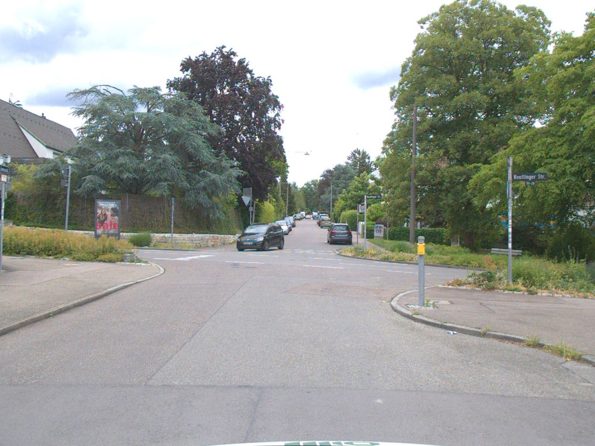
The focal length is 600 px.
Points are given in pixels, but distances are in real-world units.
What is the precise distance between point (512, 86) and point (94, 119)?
2691cm

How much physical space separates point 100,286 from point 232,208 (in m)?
37.2

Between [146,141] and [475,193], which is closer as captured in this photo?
[475,193]

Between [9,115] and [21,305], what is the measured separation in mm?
49175

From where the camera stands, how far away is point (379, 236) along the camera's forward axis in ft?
172

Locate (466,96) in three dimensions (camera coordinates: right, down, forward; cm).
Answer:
(1068, -761, 3773)

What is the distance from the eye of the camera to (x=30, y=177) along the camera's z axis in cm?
3800

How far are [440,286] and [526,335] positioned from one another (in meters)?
7.27

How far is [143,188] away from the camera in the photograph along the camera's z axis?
130 feet

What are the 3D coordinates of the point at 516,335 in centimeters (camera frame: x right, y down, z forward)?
(295, 144, 808)

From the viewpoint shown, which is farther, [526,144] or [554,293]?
[526,144]

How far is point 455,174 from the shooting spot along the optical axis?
3722cm

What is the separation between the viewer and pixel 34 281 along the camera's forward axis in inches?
540

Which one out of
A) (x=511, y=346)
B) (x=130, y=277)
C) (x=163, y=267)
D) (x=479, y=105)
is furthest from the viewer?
(x=479, y=105)

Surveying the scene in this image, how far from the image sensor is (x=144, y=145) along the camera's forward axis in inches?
1528

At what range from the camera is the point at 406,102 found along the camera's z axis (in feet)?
140

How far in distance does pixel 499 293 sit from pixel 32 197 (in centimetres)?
3144

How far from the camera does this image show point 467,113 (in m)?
38.9

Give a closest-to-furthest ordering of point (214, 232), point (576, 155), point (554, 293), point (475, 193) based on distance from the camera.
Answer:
point (554, 293), point (576, 155), point (475, 193), point (214, 232)

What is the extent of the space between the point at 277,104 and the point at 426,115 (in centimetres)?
2072

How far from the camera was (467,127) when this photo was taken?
38.8m

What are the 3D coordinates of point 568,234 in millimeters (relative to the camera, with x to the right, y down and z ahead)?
(14360, 588, 31760)

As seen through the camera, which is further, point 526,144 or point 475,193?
point 475,193
